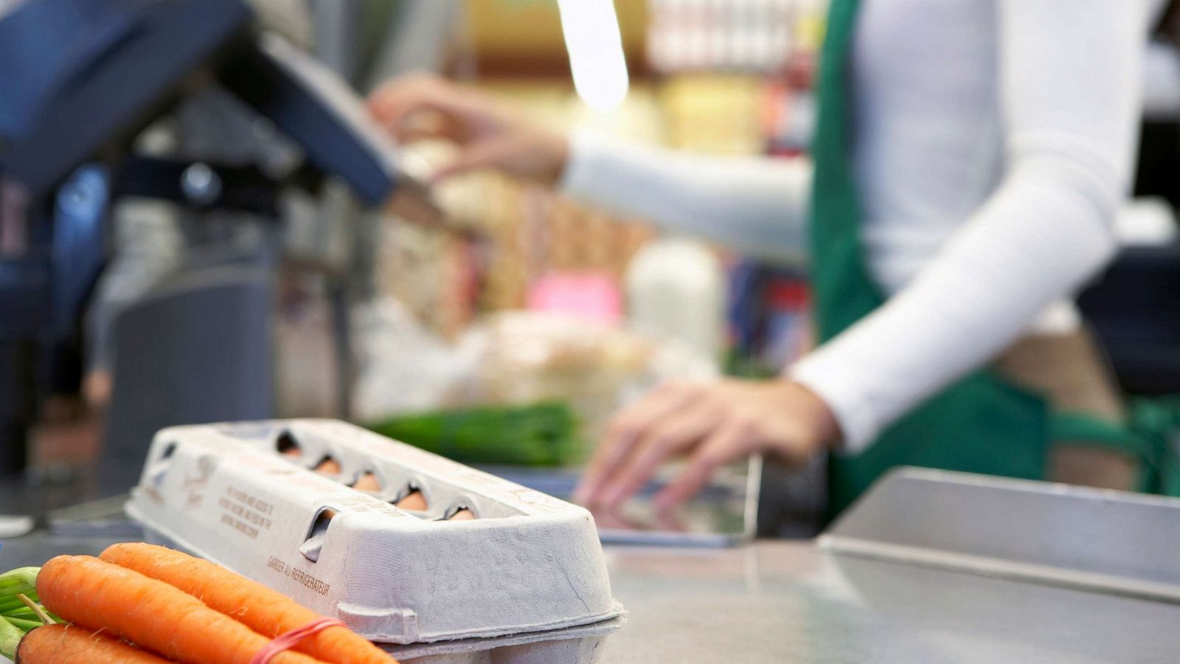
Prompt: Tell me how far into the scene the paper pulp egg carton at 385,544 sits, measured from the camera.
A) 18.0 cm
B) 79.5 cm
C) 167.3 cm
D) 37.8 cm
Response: B) 79.5 cm

